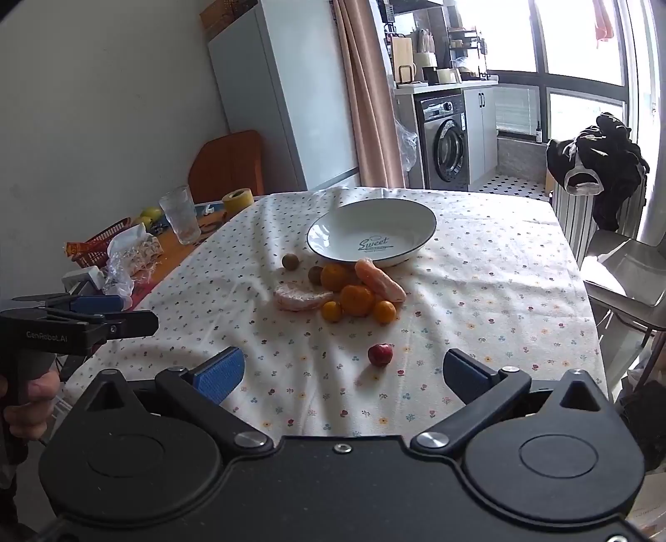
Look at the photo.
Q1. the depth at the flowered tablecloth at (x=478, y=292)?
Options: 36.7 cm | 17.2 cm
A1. 36.7 cm

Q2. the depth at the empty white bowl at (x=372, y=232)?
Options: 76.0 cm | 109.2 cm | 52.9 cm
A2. 52.9 cm

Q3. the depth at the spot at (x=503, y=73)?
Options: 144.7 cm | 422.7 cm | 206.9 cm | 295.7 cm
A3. 206.9 cm

